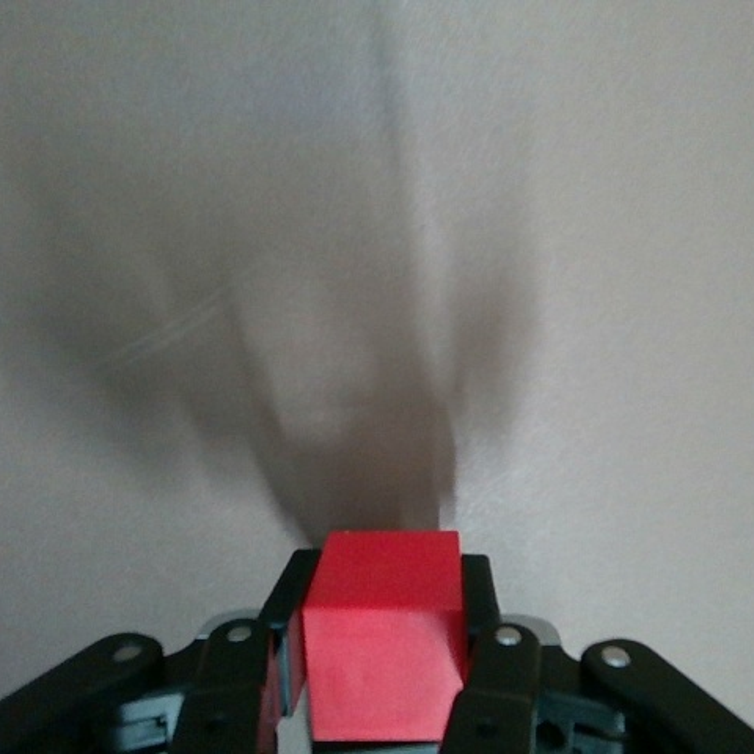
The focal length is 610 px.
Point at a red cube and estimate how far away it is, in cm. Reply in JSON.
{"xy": [384, 619], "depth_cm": 12.8}
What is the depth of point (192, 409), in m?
0.163
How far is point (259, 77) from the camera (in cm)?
13.7
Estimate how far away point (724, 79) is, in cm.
14.5
